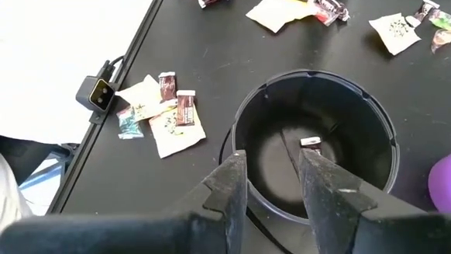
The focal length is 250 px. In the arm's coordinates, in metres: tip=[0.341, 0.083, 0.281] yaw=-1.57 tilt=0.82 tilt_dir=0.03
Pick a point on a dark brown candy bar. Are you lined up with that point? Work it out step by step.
Dark brown candy bar: at (184, 120)
Going straight down, the gripper lands at: (260, 221)
Error right in the picture ≈ -0.118 m
Error up in the picture ≈ 0.150 m
Picture right, in the arm's axes = (cos(yaw), sin(yaw)) = (cos(-1.57), sin(-1.57)) = (0.001, -1.000)
Picture up, in the arm's axes = (-sin(yaw), cos(yaw)) = (1.000, 0.001)
Move = error right × picture right + error up × picture up = -0.118 × (0.001, -1.000) + 0.150 × (1.000, 0.001) = (0.150, 0.118) m
Goal = tip + move = (0.341, 0.083) + (0.150, 0.118) = (0.491, 0.201) m
Length of the move = √(0.150² + 0.118²) = 0.191 m
Lined up (within 0.02 m)? 0.191 ≥ 0.02, so no
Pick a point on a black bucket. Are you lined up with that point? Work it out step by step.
Black bucket: at (308, 103)
Going straight down, the gripper lands at: (260, 221)
Error right in the picture ≈ 0.073 m
Error up in the picture ≈ 0.155 m
Picture right, in the arm's axes = (cos(yaw), sin(yaw)) = (cos(-1.57), sin(-1.57)) = (0.001, -1.000)
Picture up, in the arm's axes = (-sin(yaw), cos(yaw)) = (1.000, 0.001)
Move = error right × picture right + error up × picture up = 0.073 × (0.001, -1.000) + 0.155 × (1.000, 0.001) = (0.155, -0.073) m
Goal = tip + move = (0.341, 0.083) + (0.155, -0.073) = (0.496, 0.010) m
Length of the move = √(0.155² + (-0.073)²) = 0.171 m
Lined up (within 0.02 m)? 0.171 ≥ 0.02, so no
